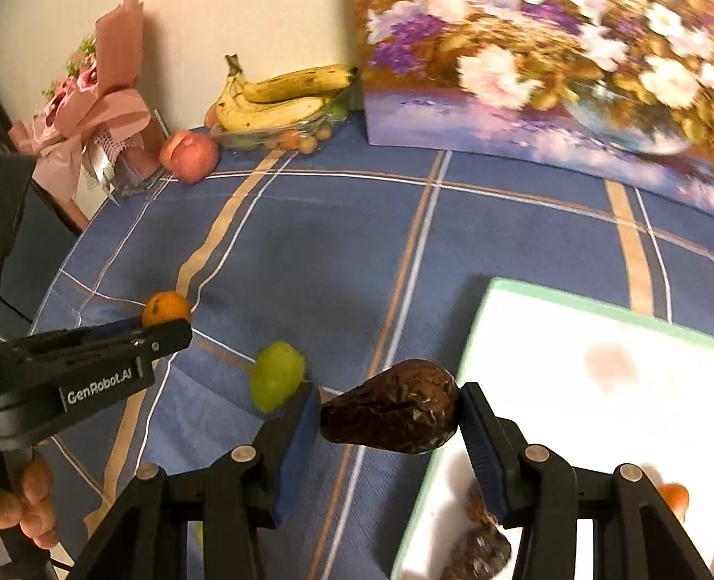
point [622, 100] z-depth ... 21.7 cm
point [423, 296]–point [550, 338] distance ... 10.4 cm
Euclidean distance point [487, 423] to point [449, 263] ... 19.8 cm
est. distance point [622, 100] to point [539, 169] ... 13.2 cm
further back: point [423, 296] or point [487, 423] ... Point [423, 296]
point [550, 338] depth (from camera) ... 21.3 cm
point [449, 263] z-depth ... 26.5 cm
